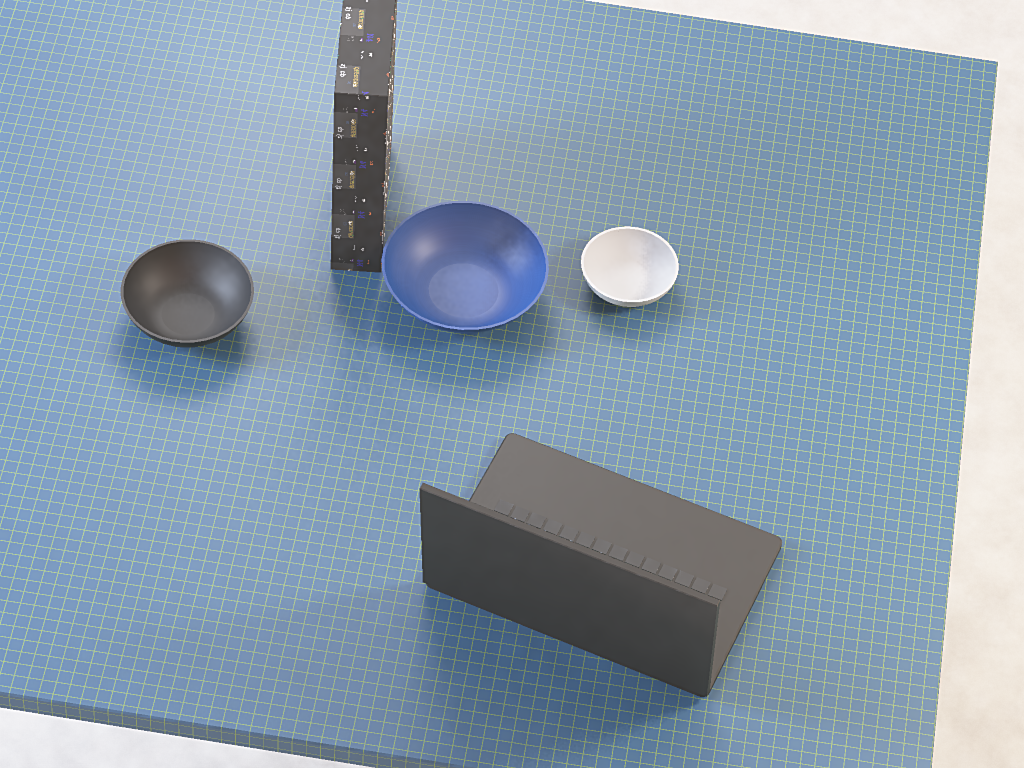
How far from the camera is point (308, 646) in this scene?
367.4 cm

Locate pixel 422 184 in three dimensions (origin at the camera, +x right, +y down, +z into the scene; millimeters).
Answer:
(-103, -229, 4068)

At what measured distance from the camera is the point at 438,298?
12.998 feet

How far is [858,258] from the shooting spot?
158.88 inches

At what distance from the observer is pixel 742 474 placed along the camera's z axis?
12.598 feet

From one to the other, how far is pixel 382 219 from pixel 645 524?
458 mm

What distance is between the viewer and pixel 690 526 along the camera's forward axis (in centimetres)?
377.9

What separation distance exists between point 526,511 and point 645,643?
24.1 cm

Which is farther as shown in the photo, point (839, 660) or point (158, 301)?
point (158, 301)

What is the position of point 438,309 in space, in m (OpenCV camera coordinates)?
(-0.082, -0.083, 3.952)

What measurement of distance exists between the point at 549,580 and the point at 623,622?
0.087 meters

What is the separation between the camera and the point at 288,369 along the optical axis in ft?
12.777

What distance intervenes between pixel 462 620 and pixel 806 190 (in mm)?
727

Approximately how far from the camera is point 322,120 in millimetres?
4120

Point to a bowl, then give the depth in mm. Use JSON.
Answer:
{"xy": [465, 266], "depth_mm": 3992}

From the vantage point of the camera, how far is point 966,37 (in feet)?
16.815

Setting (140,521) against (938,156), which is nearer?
(140,521)

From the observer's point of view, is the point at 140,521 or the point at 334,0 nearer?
the point at 140,521
